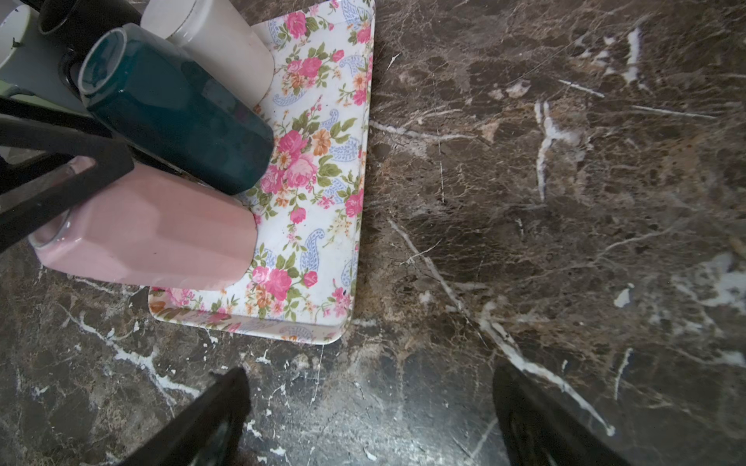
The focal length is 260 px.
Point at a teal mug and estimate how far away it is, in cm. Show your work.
Pixel: (149, 93)
Opposite edges: (148, 152), (205, 70)
Apparent span = √((205 − 148)² + (152 − 70)²) = 100 px
Actual span ≈ 7.0 cm
Depth = focal length × actual span ÷ apparent span = 260 × 7.0 ÷ 100 = 18.2 cm
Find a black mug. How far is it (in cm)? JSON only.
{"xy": [74, 21], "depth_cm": 25.9}
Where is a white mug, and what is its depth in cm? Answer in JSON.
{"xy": [203, 26], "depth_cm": 20.9}
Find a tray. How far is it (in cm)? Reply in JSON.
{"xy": [291, 299], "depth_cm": 21.5}
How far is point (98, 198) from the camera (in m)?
0.143
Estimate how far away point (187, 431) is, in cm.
6.4
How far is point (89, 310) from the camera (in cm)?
30.0
